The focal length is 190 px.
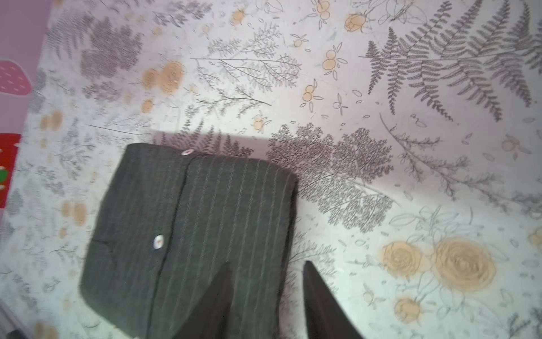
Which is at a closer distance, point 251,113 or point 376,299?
point 376,299

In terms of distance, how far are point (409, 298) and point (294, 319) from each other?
0.351 feet

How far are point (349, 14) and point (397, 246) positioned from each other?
0.705 feet

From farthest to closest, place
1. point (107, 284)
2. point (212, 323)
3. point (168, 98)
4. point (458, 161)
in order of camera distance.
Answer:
1. point (168, 98)
2. point (107, 284)
3. point (458, 161)
4. point (212, 323)

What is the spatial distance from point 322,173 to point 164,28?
11.83 inches

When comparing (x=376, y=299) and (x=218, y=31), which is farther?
(x=218, y=31)

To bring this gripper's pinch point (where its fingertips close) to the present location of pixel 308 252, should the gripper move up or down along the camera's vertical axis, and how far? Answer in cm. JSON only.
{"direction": "down", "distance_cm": 3.2}

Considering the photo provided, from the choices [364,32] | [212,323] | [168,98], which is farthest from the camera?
[168,98]

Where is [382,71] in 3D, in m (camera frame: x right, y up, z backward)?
(0.109, 0.083, -0.180)

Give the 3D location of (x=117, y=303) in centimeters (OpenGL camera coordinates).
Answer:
(-16.6, -14.3, -20.9)

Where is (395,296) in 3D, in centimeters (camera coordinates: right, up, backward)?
(11.1, -10.7, -16.5)

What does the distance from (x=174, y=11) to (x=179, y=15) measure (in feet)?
0.042

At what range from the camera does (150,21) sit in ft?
0.958

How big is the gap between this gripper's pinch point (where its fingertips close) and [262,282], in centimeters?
8.8

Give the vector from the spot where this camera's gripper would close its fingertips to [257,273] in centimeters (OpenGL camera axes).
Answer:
(-0.8, -4.1, -7.6)

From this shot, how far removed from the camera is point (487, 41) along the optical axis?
156mm

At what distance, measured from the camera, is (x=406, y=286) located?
163 millimetres

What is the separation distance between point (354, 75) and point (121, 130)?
33.6 cm

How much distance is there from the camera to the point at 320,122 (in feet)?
0.645

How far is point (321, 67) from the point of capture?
7.88 inches

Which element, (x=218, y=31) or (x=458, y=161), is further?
(x=218, y=31)

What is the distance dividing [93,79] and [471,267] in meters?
0.546

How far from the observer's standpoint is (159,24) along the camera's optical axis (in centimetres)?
28.5

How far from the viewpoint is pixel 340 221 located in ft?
0.604

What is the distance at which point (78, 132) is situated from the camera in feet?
1.103

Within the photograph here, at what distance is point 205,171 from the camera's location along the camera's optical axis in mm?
191

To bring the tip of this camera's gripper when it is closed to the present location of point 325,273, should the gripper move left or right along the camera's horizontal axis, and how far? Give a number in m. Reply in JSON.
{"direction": "right", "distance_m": 0.057}
